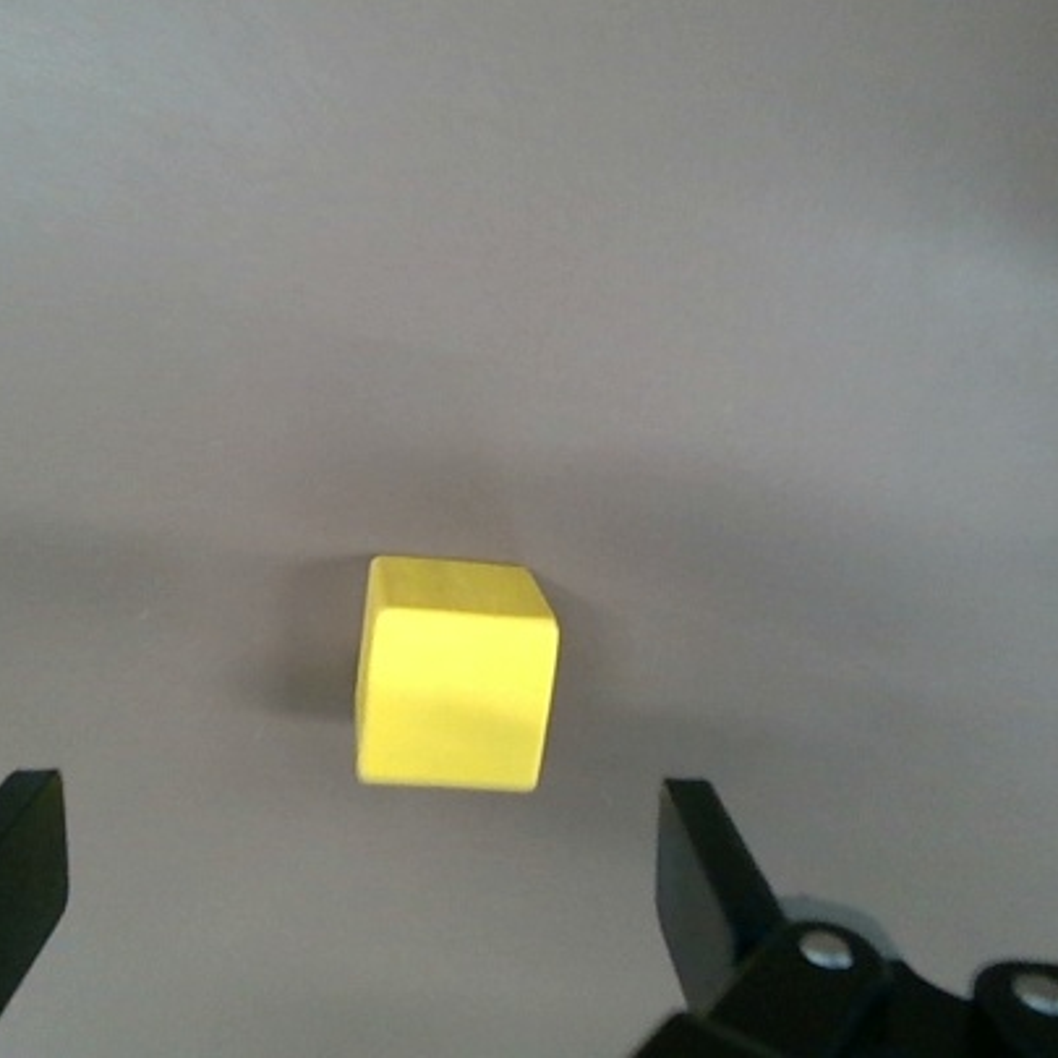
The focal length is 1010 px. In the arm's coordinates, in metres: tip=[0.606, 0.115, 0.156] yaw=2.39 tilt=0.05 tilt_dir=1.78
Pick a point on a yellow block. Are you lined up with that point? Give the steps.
Yellow block: pixel (463, 633)
Going straight down, the gripper lands at: (376, 601)
Error right in the picture ≈ 0.023 m
Error up in the picture ≈ -0.007 m
Picture right, in the arm's axes = (cos(yaw), sin(yaw)) = (cos(2.39), sin(2.39)) = (-0.731, 0.683)
Picture up, in the arm's axes = (-sin(yaw), cos(yaw)) = (-0.683, -0.731)
Move = error right × picture right + error up × picture up = 0.023 × (-0.731, 0.683) + (-0.007) × (-0.683, -0.731) = (-0.012, 0.021) m
New position = tip + move = (0.606, 0.115) + (-0.012, 0.021) = (0.594, 0.136) m
Distance to move = √((-0.012)² + 0.021²) = 0.024 m
Lined up (within 0.02 m)? 0.024 ≥ 0.02, so no
